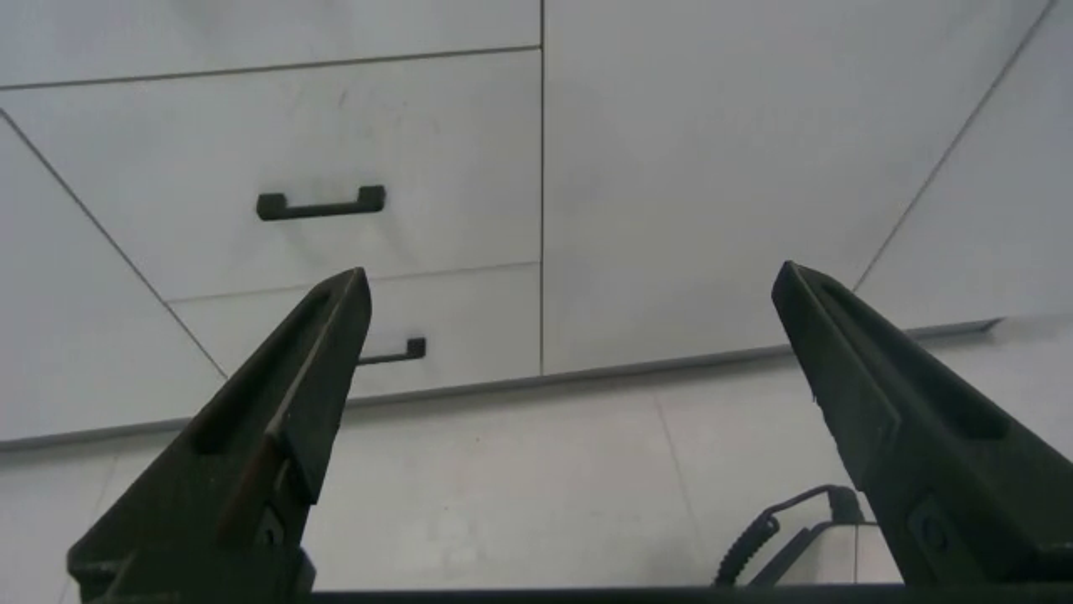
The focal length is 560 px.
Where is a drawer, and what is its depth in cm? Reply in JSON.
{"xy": [170, 150], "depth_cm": 40.5}
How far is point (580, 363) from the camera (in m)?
0.703
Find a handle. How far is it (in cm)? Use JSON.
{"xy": [274, 210], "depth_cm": 43.8}
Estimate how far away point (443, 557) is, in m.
0.681
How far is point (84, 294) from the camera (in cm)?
50.8
